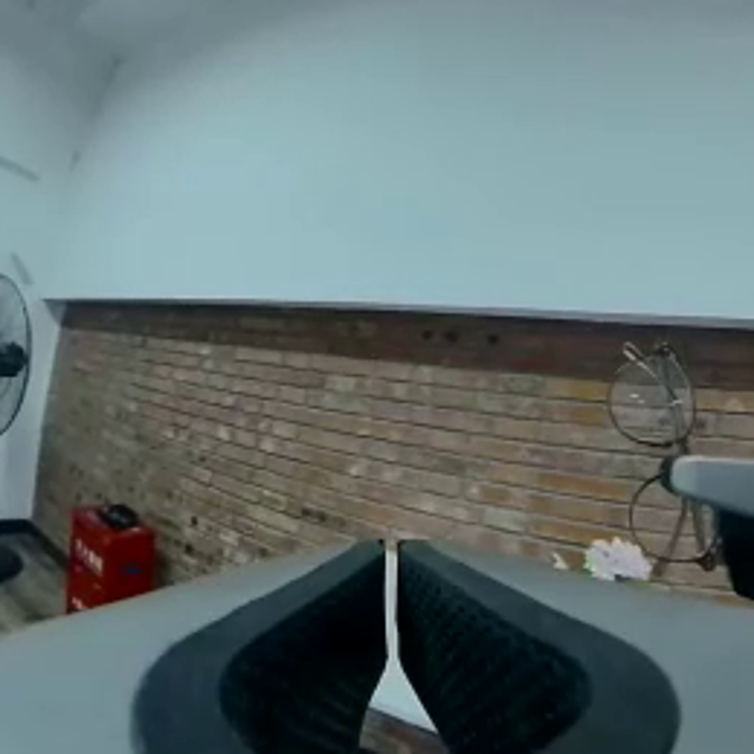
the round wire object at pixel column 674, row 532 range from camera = 840 mm.
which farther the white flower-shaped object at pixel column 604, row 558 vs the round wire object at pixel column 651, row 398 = The round wire object.
